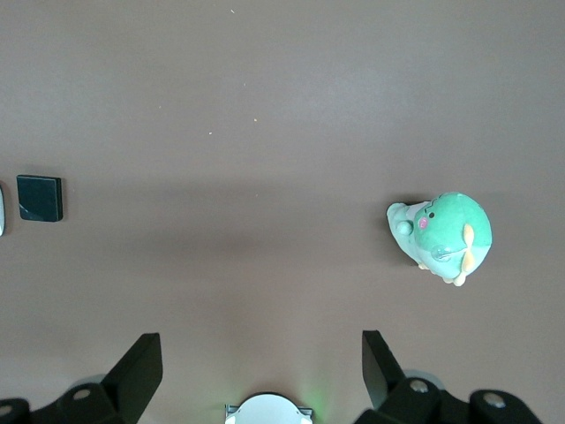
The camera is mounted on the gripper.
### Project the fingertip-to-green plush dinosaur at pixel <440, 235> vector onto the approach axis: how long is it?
304 mm.

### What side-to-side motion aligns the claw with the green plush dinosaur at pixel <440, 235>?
Right by 229 mm.

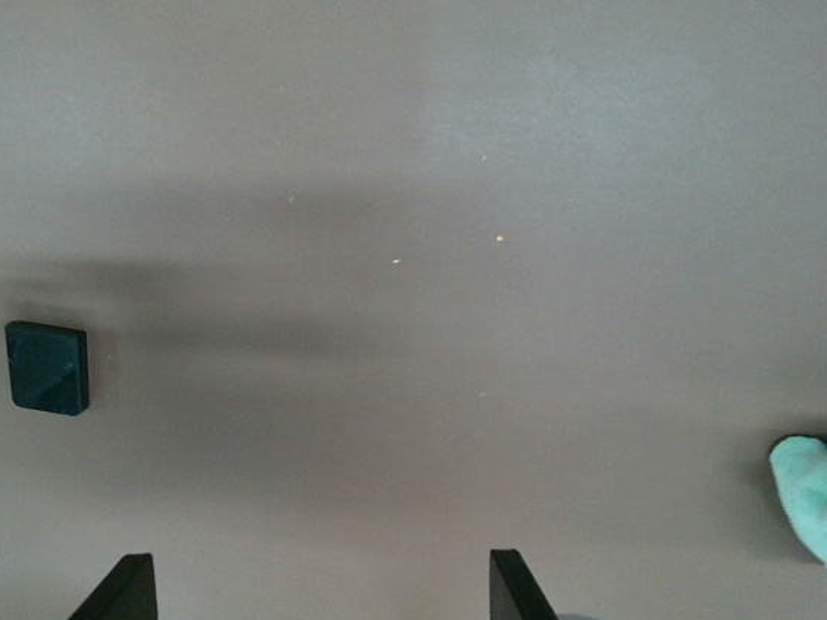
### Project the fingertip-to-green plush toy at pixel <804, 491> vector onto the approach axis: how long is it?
253 mm.

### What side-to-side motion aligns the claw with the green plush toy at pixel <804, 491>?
Right by 350 mm.

